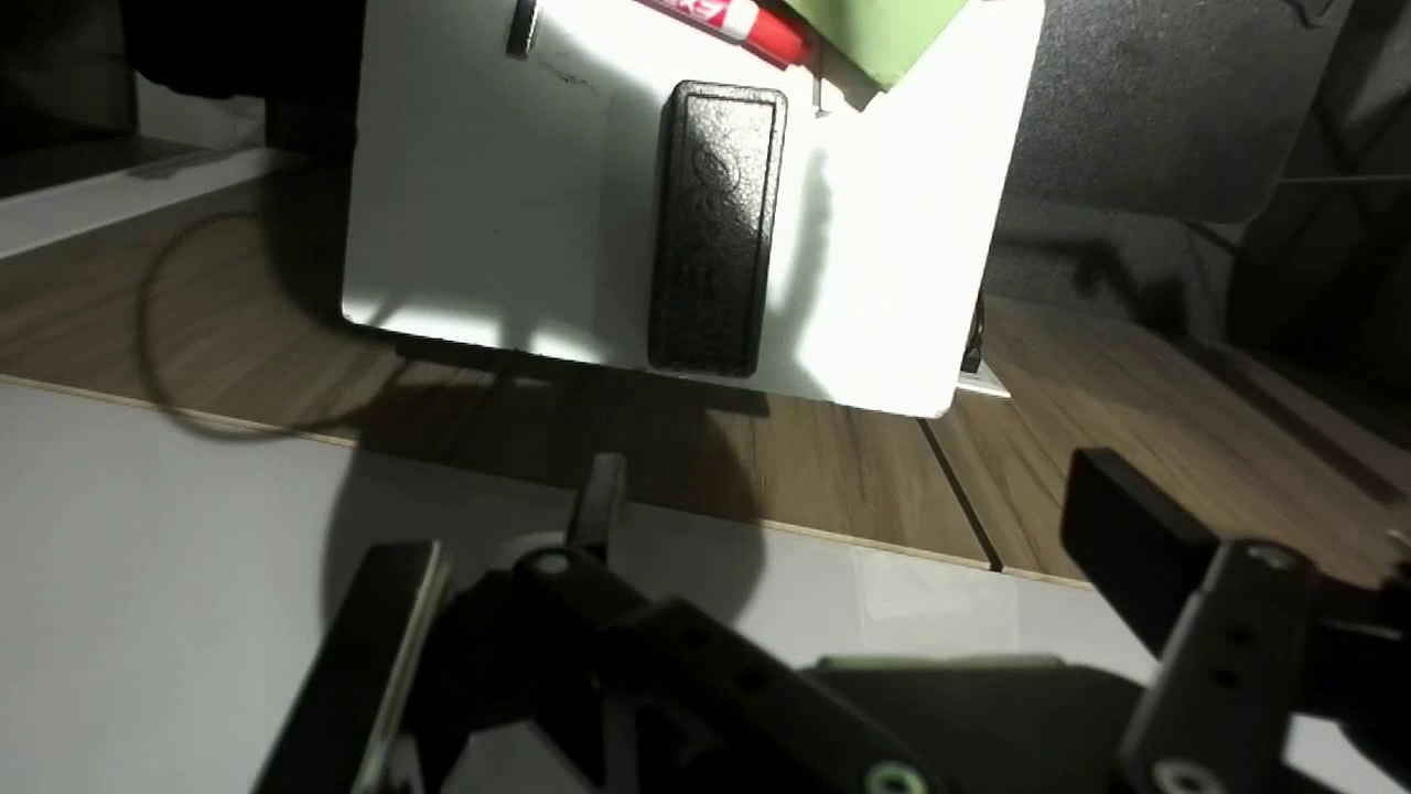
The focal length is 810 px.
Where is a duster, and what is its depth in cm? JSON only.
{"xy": [717, 233], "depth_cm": 38.0}
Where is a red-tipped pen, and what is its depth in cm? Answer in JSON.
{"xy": [762, 34], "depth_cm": 35.0}
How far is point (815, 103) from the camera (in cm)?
36.8
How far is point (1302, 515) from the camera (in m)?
0.775
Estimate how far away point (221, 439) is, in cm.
57.7
